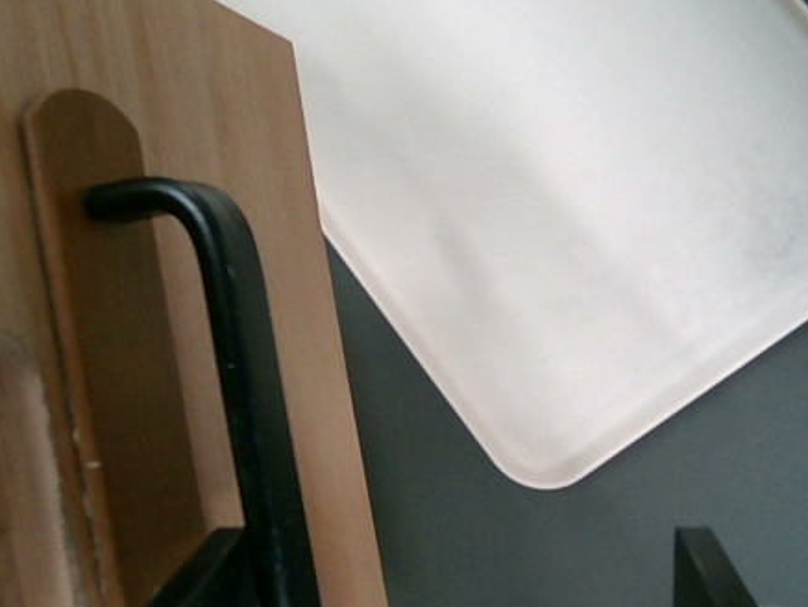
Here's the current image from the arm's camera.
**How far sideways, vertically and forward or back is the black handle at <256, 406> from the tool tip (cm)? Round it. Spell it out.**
Left by four centimetres, up by three centimetres, back by one centimetre.

